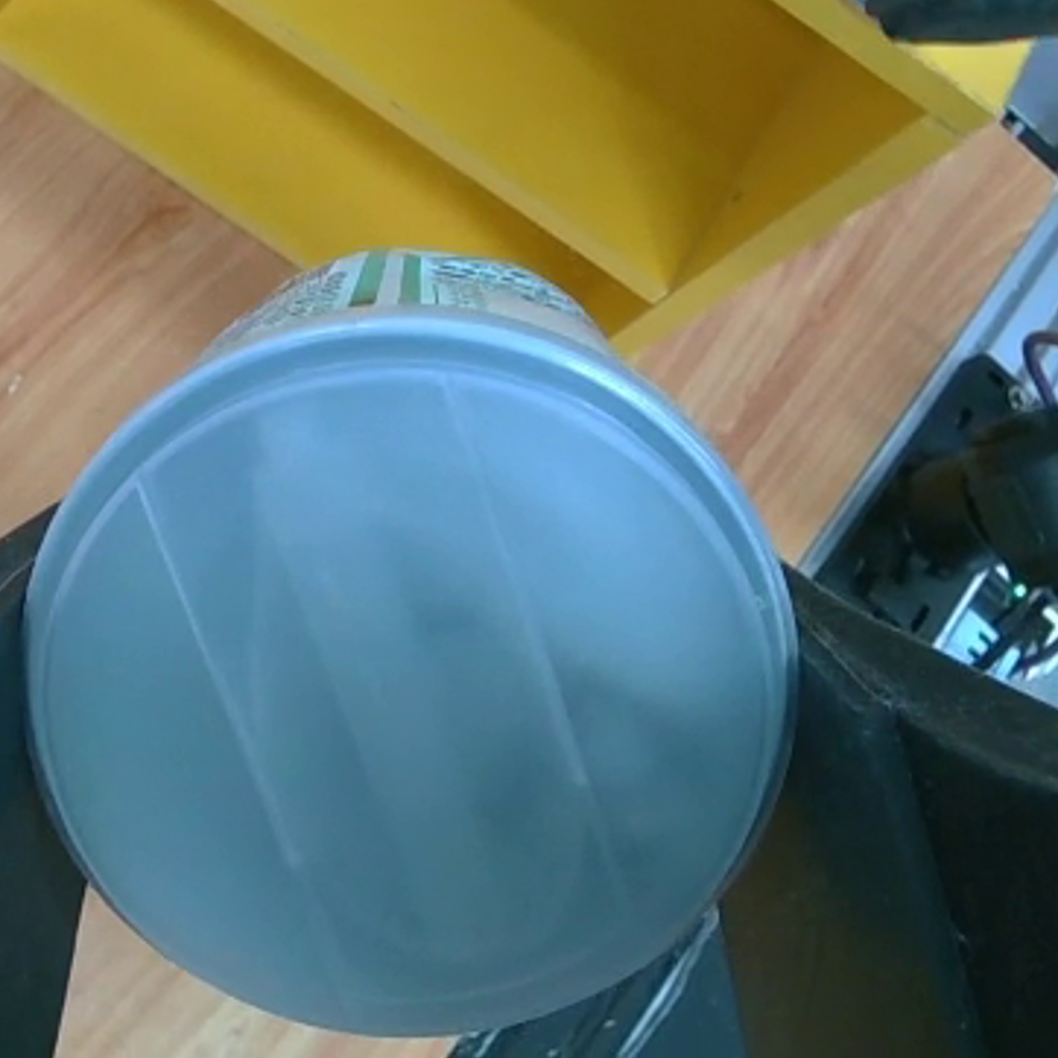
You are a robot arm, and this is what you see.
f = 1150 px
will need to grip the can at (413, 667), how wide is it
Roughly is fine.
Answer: 7 cm wide.
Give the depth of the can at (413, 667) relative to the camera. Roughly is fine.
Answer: 9 cm.
